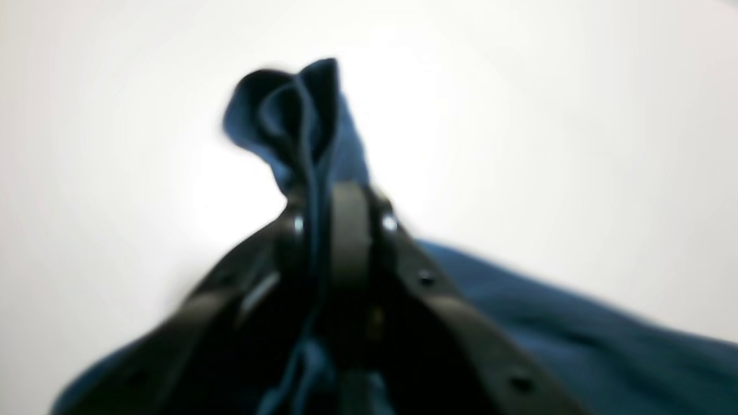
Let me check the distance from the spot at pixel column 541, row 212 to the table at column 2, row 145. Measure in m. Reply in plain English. Straight-line distance, the spot at pixel column 541, row 212 to the table at column 2, row 145: 0.334 m.
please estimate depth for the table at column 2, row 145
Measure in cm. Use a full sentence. Looking through the camera, the table at column 2, row 145 is about 23.8 cm away.
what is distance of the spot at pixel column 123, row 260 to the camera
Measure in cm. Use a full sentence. The spot at pixel column 123, row 260 has a depth from the camera of 22.0 cm.
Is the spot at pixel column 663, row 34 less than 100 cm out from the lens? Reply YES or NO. YES
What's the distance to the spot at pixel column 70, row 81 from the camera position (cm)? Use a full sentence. The spot at pixel column 70, row 81 sits 26.8 cm from the camera.
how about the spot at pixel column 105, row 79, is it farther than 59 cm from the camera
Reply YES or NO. NO
